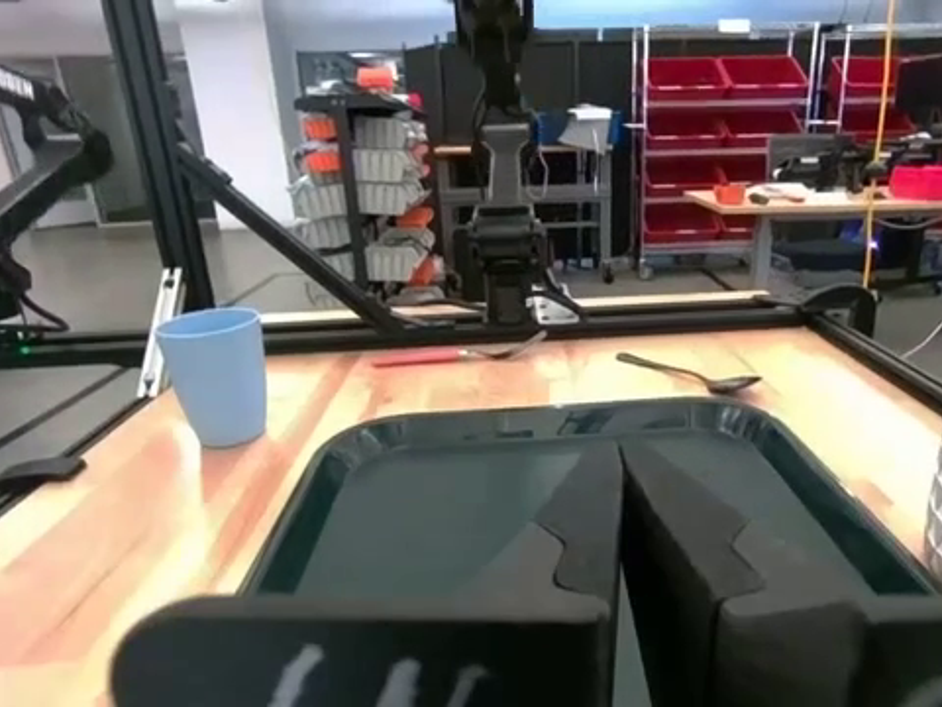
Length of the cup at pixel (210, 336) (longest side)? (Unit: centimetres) 11.4
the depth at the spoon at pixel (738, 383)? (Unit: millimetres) 580
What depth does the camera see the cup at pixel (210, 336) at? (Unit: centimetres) 47.3
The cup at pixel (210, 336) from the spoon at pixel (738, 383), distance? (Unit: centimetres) 44.1
